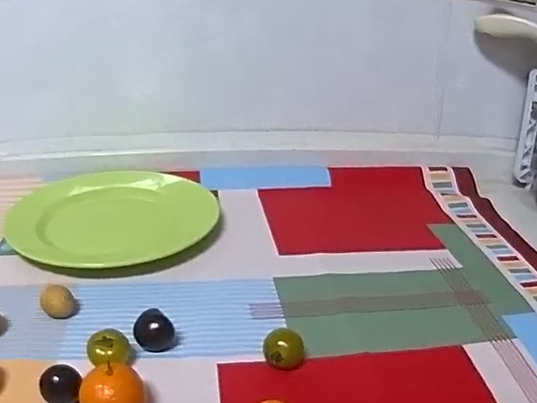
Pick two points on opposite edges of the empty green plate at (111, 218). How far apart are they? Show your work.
Physical span ≈ 21.8 cm
Opposite edges: (1, 230), (220, 211)
Apparent span = √((220 - 1)² + (230 - 211)²) = 220 px
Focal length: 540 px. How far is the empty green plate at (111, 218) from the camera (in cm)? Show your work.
Distance from the camera = focal length · physical span / apparent span = 540 · 21.8 / 220 = 53.5 cm
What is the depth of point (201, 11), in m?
0.565
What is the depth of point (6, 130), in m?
0.626
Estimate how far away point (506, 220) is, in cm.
55.6
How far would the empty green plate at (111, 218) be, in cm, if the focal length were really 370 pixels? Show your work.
Distance from the camera = focal length · physical span / apparent span = 370 · 21.8 / 220 = 36.7 cm
